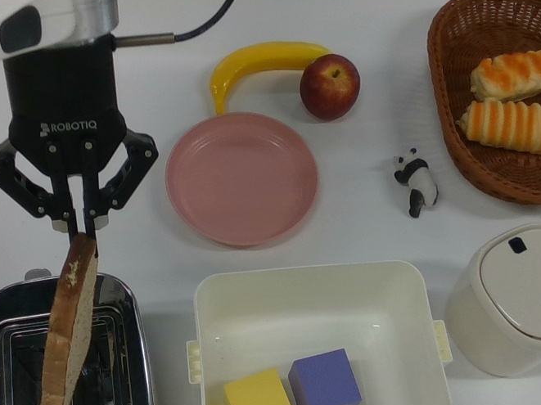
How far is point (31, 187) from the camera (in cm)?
56.3
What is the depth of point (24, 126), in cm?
51.7
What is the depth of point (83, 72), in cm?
48.3
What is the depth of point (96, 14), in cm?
46.5
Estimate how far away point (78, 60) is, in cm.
47.7
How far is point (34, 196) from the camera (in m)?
0.55
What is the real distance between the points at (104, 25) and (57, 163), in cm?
10.9
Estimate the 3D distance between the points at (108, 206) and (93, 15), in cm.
15.7
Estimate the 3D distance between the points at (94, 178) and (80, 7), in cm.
13.2
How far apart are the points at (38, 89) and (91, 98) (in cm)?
3.5
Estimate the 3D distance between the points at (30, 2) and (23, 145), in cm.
12.2
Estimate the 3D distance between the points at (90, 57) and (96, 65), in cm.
0.7
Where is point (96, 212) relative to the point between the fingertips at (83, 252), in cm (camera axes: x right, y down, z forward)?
1.6, -3.1, -3.1
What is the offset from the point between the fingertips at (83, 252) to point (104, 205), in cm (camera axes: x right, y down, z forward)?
2.1, -3.6, -2.6
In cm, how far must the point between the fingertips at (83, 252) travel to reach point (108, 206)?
5.0
